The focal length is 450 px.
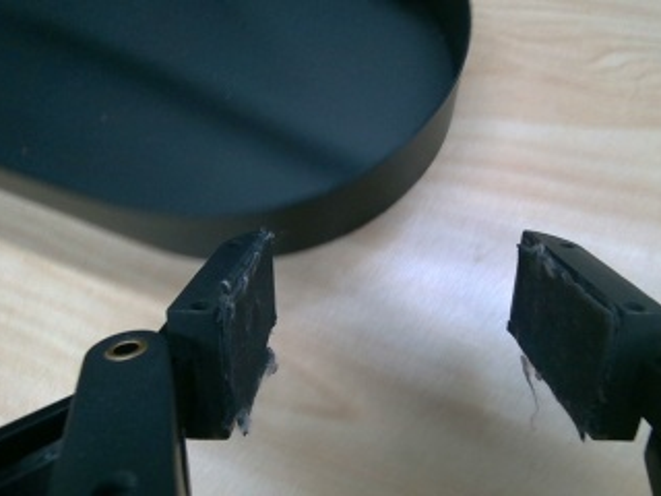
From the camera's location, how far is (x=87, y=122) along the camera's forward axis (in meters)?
0.174

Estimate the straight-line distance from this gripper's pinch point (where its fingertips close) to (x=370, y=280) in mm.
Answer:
25

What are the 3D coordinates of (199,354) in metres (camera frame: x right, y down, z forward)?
(-0.020, 0.016, 0.070)

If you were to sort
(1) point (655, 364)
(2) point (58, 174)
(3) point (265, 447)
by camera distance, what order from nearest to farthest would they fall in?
(1) point (655, 364)
(3) point (265, 447)
(2) point (58, 174)

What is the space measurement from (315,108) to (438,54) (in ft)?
0.175

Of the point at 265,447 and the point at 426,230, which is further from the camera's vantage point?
the point at 426,230

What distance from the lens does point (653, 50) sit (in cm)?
16.4

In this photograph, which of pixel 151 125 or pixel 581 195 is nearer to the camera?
pixel 581 195

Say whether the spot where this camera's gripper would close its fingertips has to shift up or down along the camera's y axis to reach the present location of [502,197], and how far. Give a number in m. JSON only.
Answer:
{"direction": "up", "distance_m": 0.023}

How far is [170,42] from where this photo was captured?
0.622 feet

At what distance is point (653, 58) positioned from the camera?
16.2 centimetres

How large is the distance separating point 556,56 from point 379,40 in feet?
0.227

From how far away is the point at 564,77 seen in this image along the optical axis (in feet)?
0.532

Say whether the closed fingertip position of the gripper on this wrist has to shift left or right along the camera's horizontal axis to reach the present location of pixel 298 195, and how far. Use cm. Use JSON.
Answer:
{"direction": "left", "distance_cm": 2.6}

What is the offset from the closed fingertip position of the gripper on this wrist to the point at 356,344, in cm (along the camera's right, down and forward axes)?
(-0.8, 2.1, 1.7)

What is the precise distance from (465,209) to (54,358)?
13.2 centimetres

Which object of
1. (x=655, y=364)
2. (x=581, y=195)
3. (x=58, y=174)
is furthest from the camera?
(x=58, y=174)

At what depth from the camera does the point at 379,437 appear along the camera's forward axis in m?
0.118

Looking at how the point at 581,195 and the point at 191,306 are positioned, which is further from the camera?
the point at 581,195

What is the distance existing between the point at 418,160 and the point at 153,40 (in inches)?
5.08

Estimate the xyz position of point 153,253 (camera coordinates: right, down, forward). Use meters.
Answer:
(-0.056, 0.002, 0.147)

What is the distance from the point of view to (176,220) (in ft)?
0.389

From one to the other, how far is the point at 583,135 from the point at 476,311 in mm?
77

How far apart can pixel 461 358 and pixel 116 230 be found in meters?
0.111

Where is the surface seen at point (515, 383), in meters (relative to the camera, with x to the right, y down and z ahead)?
(0.051, 0.037, 0.120)

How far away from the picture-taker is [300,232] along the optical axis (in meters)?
0.129

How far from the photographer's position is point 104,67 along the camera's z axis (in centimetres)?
18.6
